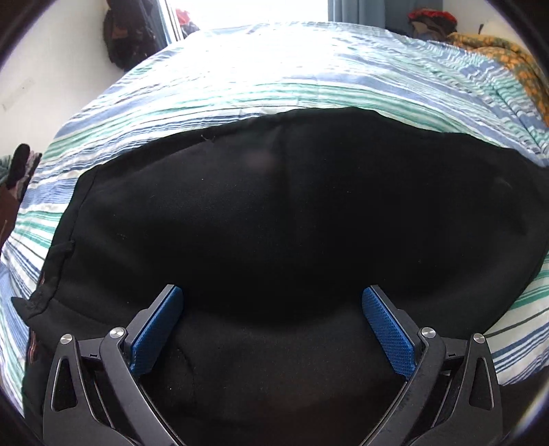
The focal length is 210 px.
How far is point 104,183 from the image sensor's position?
6.17 inches

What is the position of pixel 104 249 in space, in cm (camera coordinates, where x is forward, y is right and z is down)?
(11.7, -12.1, 1.7)

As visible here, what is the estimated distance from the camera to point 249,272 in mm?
111

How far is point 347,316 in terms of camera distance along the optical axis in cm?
9.9

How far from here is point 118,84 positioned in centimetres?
41.2

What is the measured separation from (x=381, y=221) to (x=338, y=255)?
0.04 m

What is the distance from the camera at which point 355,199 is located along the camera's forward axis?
124 millimetres

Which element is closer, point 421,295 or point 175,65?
point 421,295

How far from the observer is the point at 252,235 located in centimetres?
11.9

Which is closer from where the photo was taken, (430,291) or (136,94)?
(430,291)

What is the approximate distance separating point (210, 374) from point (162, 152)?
174 mm

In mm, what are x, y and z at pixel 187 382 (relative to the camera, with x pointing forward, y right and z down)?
(75, -40, 74)

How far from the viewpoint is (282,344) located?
0.09 metres

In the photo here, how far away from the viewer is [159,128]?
191mm

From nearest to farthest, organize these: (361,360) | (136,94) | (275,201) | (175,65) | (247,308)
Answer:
1. (361,360)
2. (247,308)
3. (275,201)
4. (136,94)
5. (175,65)

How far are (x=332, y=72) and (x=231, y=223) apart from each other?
273 millimetres

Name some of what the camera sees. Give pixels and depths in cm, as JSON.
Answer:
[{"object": "black pants", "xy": [275, 223], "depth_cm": 12.1}]
